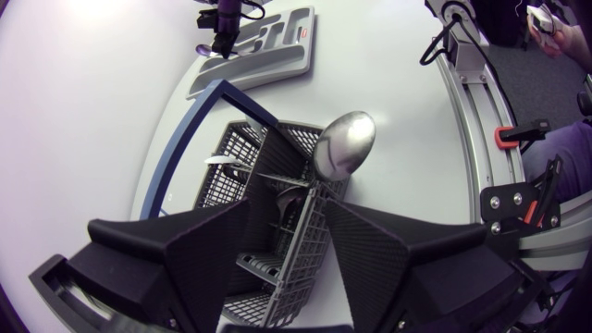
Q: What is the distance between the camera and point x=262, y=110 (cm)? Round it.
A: Maybe 22 centimeters.
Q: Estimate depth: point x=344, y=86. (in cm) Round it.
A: That's 36 centimeters.
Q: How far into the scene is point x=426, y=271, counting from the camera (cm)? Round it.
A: 4 centimeters or so.
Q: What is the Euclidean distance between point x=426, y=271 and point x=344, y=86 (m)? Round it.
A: About 0.37 meters, straight-line.
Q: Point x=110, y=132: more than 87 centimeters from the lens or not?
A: no
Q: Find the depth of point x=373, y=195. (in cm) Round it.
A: Its depth is about 27 centimeters.
